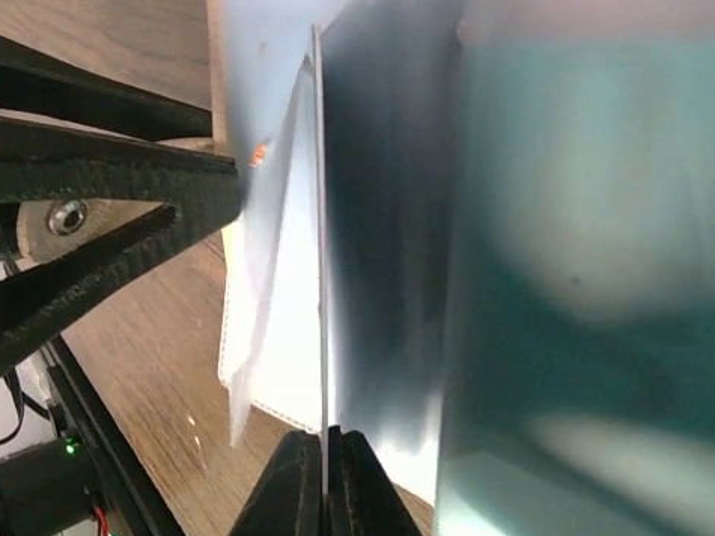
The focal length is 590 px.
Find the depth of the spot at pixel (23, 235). 11.7 cm.
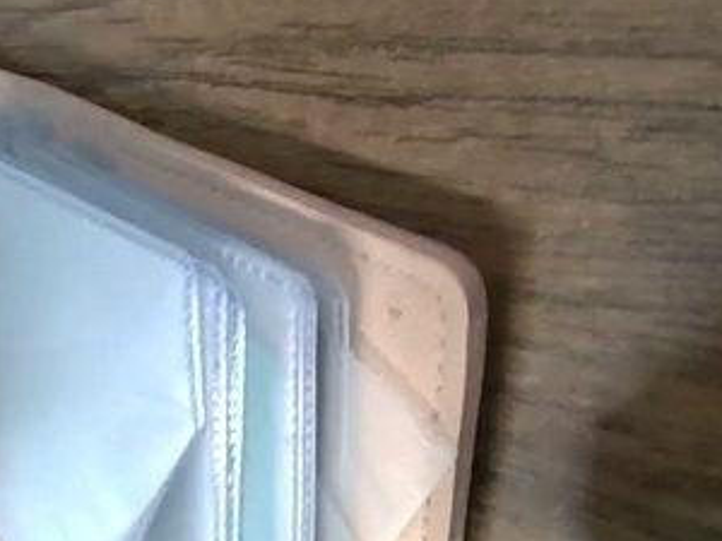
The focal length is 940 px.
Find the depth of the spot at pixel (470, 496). 10.7 cm.
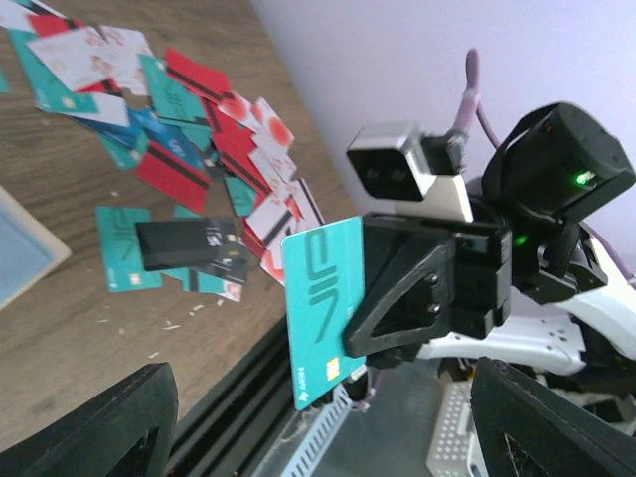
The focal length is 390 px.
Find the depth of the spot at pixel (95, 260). 36.0 cm.
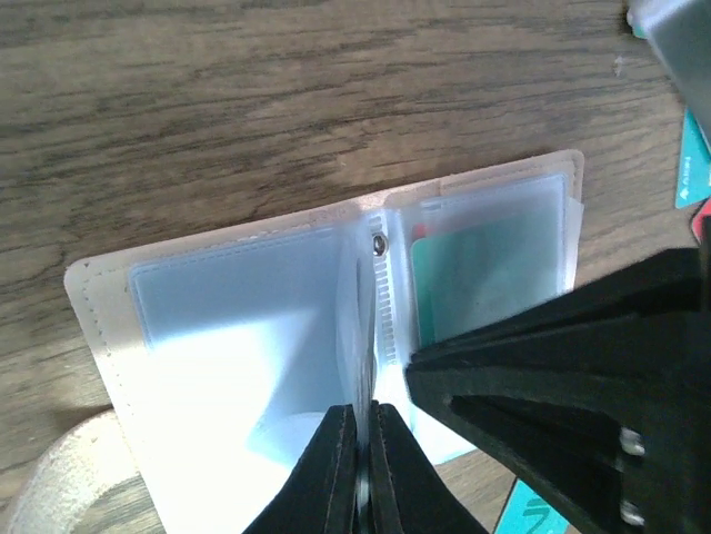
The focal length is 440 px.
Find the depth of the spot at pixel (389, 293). 13.3 cm.
